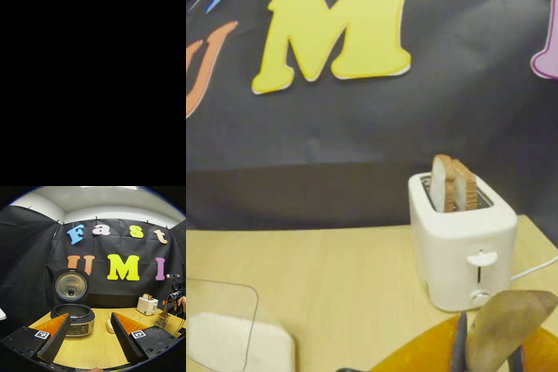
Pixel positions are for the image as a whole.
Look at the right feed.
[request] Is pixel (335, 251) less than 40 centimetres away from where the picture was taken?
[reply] no
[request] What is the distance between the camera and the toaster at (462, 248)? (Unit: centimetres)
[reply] around 28.7 centimetres
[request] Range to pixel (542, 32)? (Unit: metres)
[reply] around 0.332 metres
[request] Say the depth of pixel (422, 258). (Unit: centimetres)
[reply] around 34.4 centimetres
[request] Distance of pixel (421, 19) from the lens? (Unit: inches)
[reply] around 15.6 inches
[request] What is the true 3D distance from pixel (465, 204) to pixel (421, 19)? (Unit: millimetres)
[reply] around 380 millimetres
